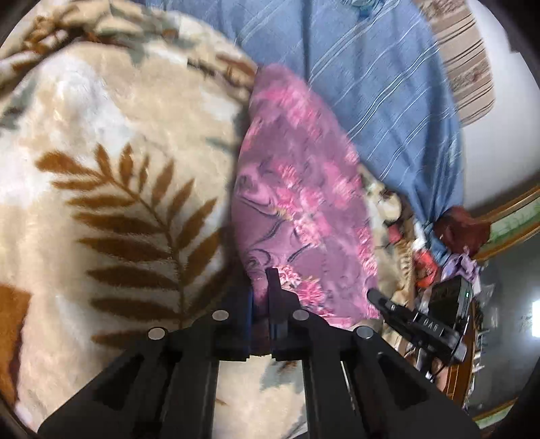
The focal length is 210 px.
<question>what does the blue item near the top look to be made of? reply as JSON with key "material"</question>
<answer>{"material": "fabric"}</answer>
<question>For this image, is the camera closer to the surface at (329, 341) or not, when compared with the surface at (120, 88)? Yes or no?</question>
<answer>yes</answer>
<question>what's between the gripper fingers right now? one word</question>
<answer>Fabric</answer>
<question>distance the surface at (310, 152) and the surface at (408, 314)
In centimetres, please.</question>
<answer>22.0 centimeters</answer>
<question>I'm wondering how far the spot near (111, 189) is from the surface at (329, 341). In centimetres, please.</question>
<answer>13.4 centimeters</answer>
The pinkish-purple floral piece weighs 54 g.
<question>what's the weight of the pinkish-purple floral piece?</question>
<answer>It weighs 54 g.</answer>
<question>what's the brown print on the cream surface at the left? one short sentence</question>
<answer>It's a fern-like leaf print.</answer>
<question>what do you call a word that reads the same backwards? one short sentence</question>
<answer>It's called a palindrome.</answer>
